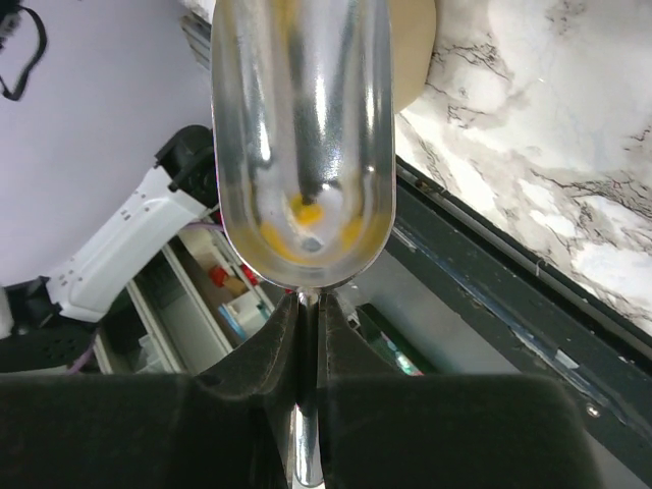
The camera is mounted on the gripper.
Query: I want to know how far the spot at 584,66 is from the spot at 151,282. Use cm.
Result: About 281.5 centimeters apart.
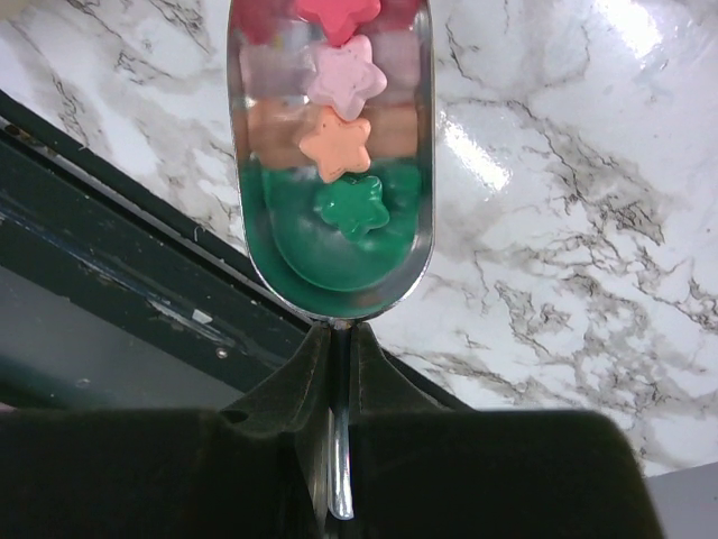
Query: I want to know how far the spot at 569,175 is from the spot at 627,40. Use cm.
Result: About 7.0 centimeters apart.
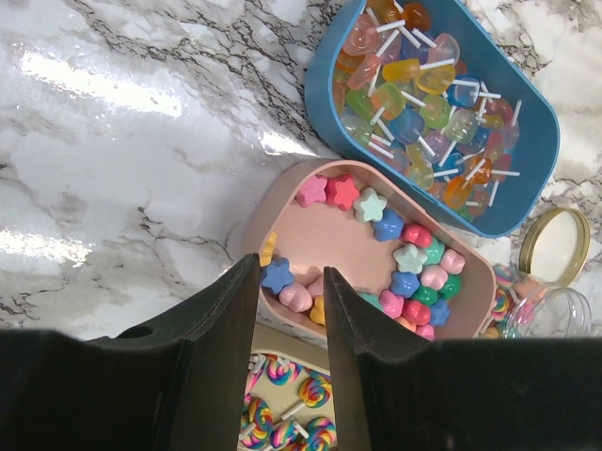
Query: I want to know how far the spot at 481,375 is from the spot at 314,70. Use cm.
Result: About 19.8 centimeters apart.
